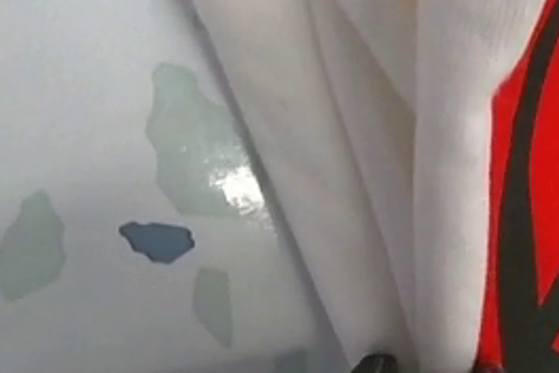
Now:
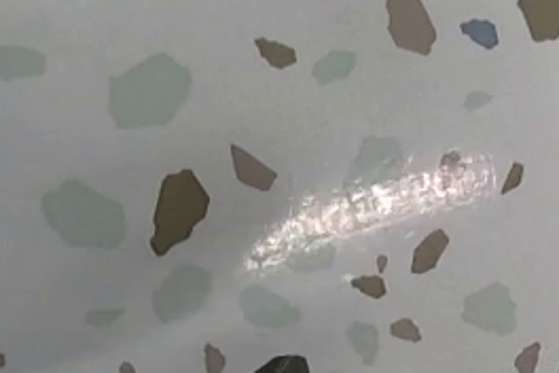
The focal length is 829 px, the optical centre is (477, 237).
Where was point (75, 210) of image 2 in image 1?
out of view
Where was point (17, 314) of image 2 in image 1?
out of view
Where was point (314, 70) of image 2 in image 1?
out of view
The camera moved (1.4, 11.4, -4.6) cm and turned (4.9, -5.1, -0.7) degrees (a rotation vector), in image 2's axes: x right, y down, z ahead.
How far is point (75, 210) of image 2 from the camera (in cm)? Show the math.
Same point in image 1: out of view, so can't triangulate
Estimated depth ≈ 18.1 cm
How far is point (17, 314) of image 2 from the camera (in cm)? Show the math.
Same point in image 1: out of view, so can't triangulate
Estimated depth ≈ 18.0 cm
